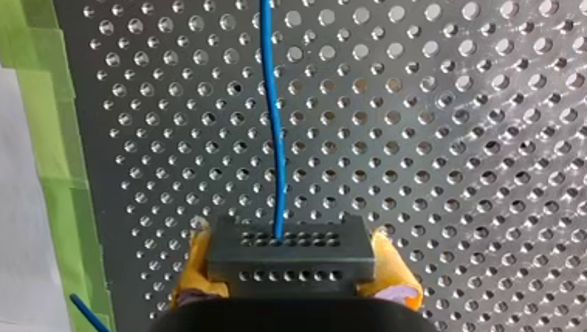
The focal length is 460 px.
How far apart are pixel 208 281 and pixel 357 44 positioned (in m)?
0.204

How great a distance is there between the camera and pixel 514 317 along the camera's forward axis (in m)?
0.341

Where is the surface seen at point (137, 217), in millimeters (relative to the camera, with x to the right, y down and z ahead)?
(-119, 40, 351)

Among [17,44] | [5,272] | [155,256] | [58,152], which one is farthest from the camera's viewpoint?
[5,272]

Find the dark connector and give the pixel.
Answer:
(293, 255)

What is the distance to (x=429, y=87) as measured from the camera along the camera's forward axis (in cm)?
28.7

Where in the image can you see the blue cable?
(276, 141)

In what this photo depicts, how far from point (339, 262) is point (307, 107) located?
198 mm

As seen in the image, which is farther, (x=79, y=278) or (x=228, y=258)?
(x=79, y=278)

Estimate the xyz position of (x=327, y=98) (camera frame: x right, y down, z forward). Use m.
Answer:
(0.021, -0.042, 0.296)

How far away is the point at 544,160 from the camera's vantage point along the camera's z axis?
0.968 feet

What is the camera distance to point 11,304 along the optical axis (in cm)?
41.5

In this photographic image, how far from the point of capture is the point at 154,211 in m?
0.348

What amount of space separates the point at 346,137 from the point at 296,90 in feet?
0.144

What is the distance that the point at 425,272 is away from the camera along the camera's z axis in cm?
33.4

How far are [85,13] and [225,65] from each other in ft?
0.309

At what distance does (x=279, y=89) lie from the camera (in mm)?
299

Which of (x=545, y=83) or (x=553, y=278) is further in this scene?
(x=553, y=278)

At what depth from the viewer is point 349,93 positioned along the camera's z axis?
0.293m
